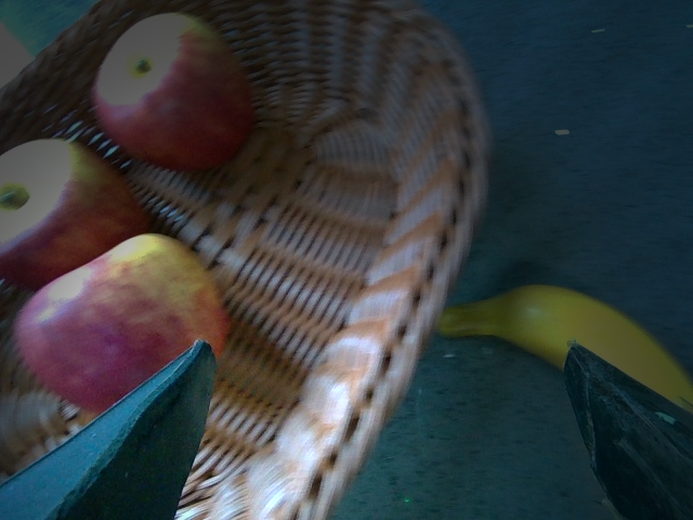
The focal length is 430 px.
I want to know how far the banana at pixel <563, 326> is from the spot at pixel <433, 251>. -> Approximately 8.0 cm.
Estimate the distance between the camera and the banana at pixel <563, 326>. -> 19.8 cm.
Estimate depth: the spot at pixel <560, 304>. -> I'd estimate 20.2 cm.
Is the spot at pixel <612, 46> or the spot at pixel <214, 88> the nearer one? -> Pretty sure it's the spot at pixel <214, 88>.
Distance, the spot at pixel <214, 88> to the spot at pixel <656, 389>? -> Around 23.5 cm.
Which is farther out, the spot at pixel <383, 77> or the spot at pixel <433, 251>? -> The spot at pixel <383, 77> is the more distant one.
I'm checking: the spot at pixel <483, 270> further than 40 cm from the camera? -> no
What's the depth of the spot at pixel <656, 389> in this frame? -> It's 18.2 cm away.
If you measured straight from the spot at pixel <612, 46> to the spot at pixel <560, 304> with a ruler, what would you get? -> My estimate is 20.3 cm.
